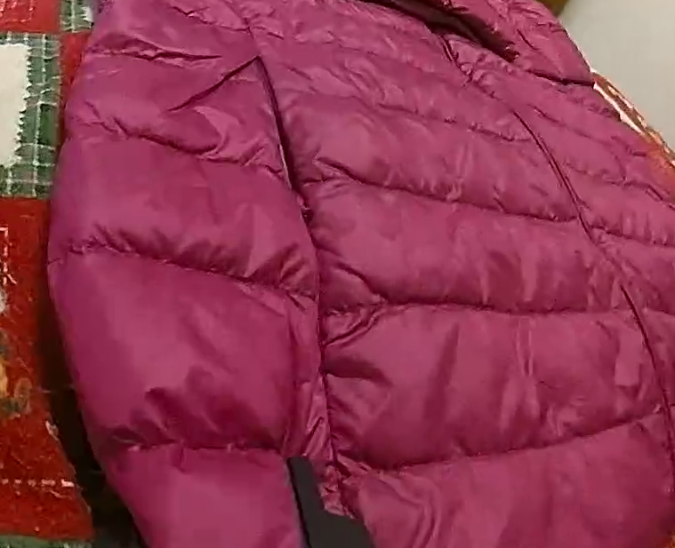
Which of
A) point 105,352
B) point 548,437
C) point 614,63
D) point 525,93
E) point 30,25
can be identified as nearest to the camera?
point 105,352

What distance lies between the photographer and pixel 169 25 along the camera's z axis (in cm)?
18.7

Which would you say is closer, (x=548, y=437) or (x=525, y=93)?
(x=548, y=437)

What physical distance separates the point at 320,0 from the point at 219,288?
216mm

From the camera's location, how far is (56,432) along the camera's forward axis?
9.9cm

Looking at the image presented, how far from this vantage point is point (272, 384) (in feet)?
0.36

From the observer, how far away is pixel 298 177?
0.537ft

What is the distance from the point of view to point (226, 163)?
0.499 ft

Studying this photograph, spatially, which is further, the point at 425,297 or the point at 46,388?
the point at 425,297

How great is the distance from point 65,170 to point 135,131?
25 millimetres

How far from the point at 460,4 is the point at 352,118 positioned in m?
0.21

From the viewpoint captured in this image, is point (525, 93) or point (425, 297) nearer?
point (425, 297)

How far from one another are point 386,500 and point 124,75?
143 mm

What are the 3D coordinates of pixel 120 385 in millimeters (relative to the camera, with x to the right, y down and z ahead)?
(-39, 20, 93)

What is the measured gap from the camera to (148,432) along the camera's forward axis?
0.300 ft

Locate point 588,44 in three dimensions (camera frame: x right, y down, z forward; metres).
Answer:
(1.064, -0.948, 1.983)

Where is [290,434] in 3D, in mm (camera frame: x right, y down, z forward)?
(-9, 33, 109)

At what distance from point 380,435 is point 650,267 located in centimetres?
19.8

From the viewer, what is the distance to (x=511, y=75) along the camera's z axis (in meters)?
0.33

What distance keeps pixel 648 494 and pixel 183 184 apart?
0.18 meters

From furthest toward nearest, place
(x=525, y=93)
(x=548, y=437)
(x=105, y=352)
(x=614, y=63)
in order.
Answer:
(x=614, y=63) > (x=525, y=93) > (x=548, y=437) > (x=105, y=352)

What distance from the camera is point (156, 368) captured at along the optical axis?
0.317ft

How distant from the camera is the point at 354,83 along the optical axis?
21.7cm
